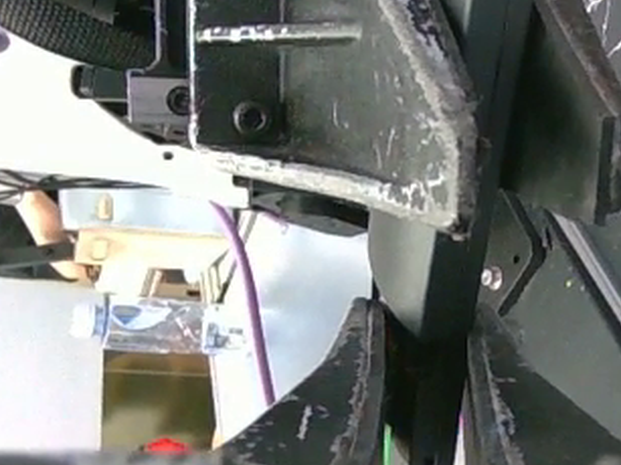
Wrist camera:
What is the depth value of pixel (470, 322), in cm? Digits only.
11.5
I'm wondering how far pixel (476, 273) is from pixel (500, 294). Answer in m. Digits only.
0.347
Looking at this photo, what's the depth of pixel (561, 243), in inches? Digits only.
16.2
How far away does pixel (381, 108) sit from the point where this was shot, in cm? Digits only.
10.3
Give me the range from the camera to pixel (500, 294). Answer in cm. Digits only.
44.6
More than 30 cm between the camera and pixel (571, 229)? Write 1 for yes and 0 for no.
1
